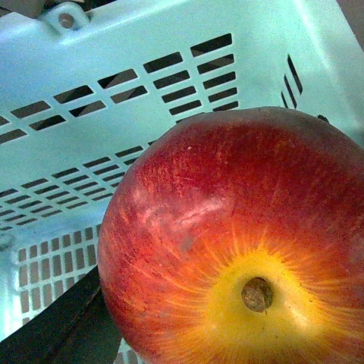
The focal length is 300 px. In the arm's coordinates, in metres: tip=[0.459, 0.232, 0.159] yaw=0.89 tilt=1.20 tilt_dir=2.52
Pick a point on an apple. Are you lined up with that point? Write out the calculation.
Apple: at (261, 242)
Spot straight below the gripper: (246, 253)
Offset right in the image ≈ 0.005 m
Offset up in the image ≈ -0.016 m, ignoring height (the point only appears above the landing spot because of the viewpoint)
Image right, in the arm's axes = (cos(yaw), sin(yaw)) = (cos(0.89), sin(0.89)) = (0.629, 0.777)
Image up, in the arm's axes = (-sin(yaw), cos(yaw)) = (-0.777, 0.629)
Move = offset right * image right + offset up * image up = 0.005 * (0.629, 0.777) + (-0.016) * (-0.777, 0.629) = (0.016, -0.006) m
Target = tip + move = (0.459, 0.232) + (0.016, -0.006) = (0.475, 0.226) m
Length of the move = sqrt(0.016^2 + (-0.006)^2) = 0.017 m
Lined up (within 0.02 m)? 0.017 < 0.02, so yes
